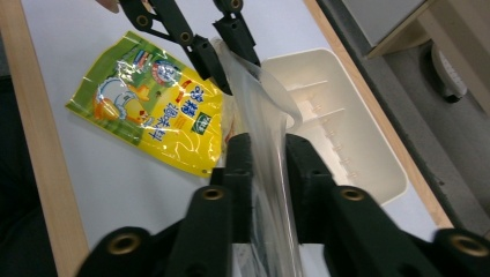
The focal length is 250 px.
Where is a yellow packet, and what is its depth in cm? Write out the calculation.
Pixel: (156, 109)
Edge pixels: (134, 145), (182, 63)
Apparent size = √((182 - 134)² + (145 - 63)²) = 95 px
True size ≈ 13.9 cm
Distance from the camera = focal length · true size / apparent size = 250 · 13.9 / 95 = 36.6 cm
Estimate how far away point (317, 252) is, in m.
0.35
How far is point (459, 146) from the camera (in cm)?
148.0
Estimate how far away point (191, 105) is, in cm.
36.6
